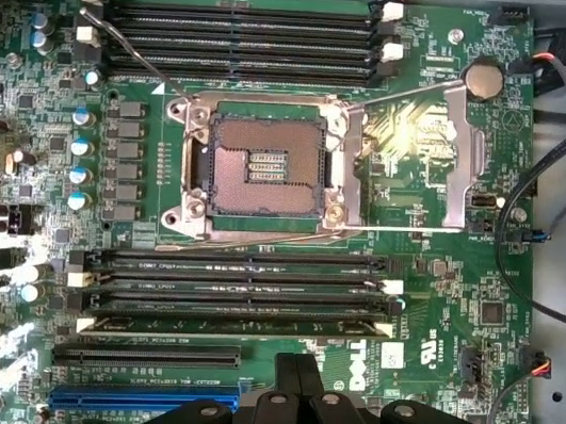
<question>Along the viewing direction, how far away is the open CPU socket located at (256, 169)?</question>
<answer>8.4 in</answer>
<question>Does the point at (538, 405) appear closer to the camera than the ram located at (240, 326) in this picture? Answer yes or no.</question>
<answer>no</answer>
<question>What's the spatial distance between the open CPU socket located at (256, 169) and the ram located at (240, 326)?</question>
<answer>3.1 in</answer>
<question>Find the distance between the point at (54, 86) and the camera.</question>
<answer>8.1 in</answer>
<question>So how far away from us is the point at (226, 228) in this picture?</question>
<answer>8.3 in</answer>
